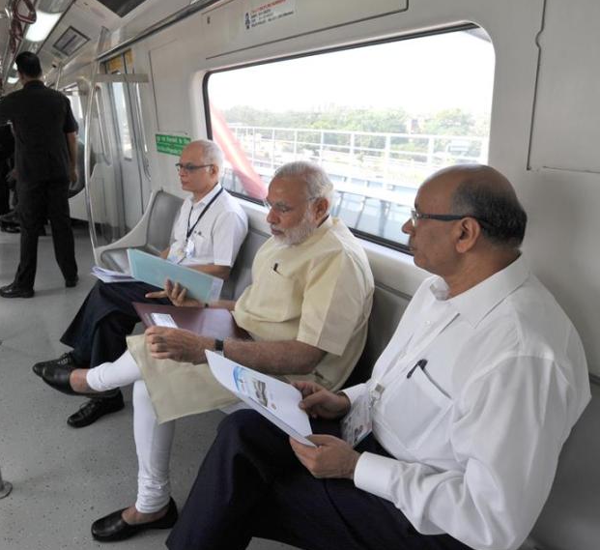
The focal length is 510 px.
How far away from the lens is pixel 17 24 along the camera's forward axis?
4491 millimetres

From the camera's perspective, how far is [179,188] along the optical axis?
175 inches

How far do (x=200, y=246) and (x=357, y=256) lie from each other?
1.39m

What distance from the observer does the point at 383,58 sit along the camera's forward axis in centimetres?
228

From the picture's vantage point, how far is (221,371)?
1.38 m

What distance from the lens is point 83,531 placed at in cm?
195

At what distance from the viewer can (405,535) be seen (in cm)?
123

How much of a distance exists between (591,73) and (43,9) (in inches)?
196

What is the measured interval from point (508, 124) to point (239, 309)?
1271 mm

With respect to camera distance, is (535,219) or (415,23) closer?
(535,219)

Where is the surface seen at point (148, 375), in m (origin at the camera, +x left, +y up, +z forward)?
(0.54, -0.36, 1.83)

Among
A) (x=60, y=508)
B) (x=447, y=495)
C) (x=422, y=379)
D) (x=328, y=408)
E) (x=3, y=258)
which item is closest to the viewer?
(x=447, y=495)

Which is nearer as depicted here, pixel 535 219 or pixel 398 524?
pixel 398 524

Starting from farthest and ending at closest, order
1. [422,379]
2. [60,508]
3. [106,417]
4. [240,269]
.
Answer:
[240,269], [106,417], [60,508], [422,379]

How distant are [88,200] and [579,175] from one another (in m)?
3.77

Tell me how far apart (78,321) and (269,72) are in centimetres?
193

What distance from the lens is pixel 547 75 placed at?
1.39 m

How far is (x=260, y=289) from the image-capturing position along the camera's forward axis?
2.10m

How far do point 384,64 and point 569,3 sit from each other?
1.06m

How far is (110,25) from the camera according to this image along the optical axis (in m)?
4.35

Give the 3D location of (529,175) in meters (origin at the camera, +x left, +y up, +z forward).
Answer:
(-0.67, 0.29, 1.49)

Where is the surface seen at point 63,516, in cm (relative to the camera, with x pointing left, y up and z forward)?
(93, -95, 202)

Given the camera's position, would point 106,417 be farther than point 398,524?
Yes
